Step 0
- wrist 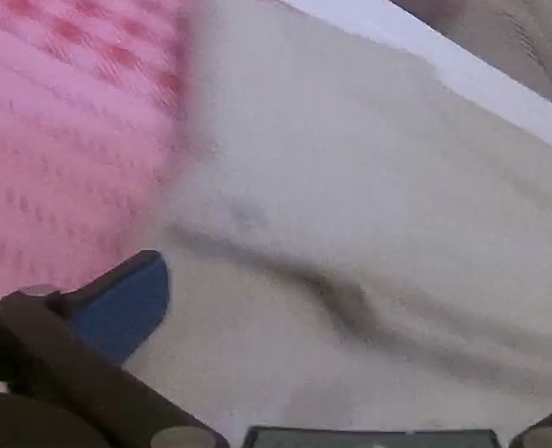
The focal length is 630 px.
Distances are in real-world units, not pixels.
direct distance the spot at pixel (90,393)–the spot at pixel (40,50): 0.207 m.
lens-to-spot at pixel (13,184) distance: 0.196 m.
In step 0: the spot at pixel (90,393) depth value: 0.073 m.
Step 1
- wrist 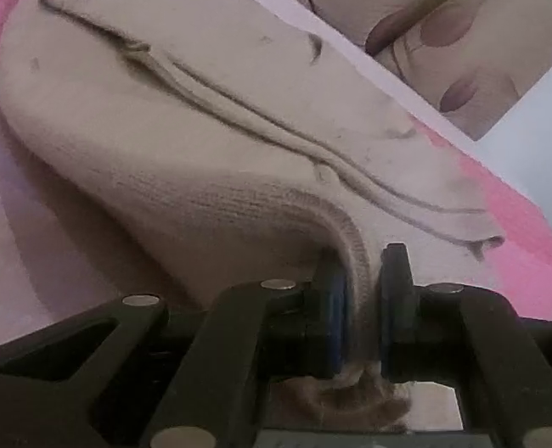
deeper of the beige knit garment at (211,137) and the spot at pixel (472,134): The spot at pixel (472,134).
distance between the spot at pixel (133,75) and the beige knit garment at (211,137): 0.055 m.
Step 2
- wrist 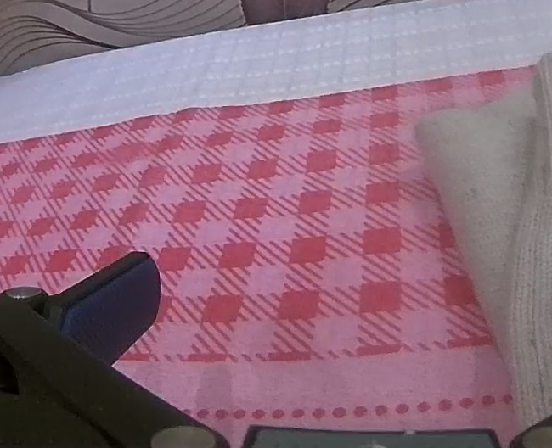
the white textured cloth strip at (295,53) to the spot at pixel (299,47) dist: 0.007 m.
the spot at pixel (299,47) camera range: 0.360 m.
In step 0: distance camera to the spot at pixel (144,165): 0.234 m.
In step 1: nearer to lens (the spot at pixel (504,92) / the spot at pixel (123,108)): The spot at pixel (123,108).
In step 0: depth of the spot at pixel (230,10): 0.297 m.
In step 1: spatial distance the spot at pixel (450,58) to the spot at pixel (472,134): 0.189 m.
